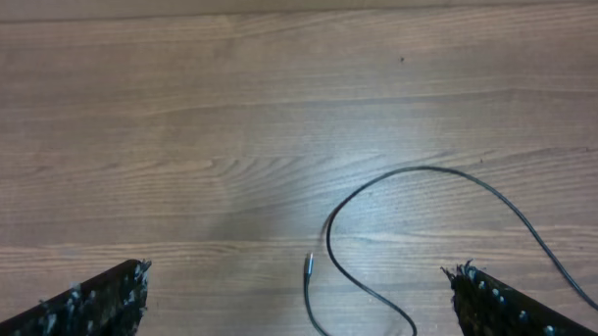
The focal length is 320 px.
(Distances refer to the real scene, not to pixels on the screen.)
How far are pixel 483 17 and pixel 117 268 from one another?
64.6cm

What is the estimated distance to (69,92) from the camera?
52.5cm

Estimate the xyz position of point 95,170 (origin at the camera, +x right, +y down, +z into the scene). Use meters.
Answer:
(-0.316, 0.005, 0.498)

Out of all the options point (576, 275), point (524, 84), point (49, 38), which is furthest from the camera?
point (49, 38)

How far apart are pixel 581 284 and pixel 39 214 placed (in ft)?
2.656

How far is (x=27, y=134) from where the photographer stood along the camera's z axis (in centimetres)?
51.2

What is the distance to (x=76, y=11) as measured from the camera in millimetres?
535

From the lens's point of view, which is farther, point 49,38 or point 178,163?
point 49,38

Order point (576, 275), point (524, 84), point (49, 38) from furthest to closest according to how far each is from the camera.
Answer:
1. point (49, 38)
2. point (524, 84)
3. point (576, 275)

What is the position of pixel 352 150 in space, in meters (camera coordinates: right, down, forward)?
(0.083, -0.027, 0.494)

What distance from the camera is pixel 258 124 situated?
506 millimetres

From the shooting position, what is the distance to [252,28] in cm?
54.0

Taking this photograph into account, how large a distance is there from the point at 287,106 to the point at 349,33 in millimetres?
166

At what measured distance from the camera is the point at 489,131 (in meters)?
0.495

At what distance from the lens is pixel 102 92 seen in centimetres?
52.3

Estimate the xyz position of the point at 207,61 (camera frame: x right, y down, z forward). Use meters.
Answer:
(-0.152, -0.177, 0.530)

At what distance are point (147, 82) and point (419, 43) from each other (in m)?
0.455

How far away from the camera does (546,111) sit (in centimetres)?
50.0

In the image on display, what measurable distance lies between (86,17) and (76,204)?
32.0 cm

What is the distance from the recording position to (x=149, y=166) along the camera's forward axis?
49.7 cm

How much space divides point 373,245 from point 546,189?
0.281m

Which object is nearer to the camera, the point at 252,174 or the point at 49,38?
the point at 252,174
